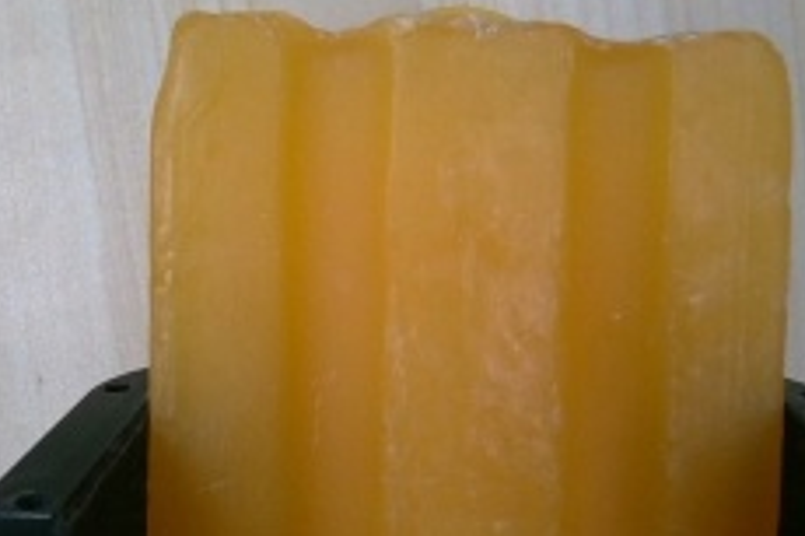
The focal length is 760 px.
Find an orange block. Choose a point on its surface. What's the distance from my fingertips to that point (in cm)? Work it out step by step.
Where the fingertips would meet: at (437, 397), depth: about 11.2 cm
Orange block: at (470, 408), depth: about 7.4 cm
Forward = object depth - fingertip depth = 7.4 - 11.2 = -3.8 cm
Right of the fingertips: about 0.0 cm
Down from the fingertips: about -0.1 cm
Straight-line distance = sqrt(forward^2 + right^2 + down^2) = sqrt((-3.8)^2 + 0.0^2 + (-0.1)^2) = 3.8 cm
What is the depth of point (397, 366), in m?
0.074
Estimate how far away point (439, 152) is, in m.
0.073
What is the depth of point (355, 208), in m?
0.075
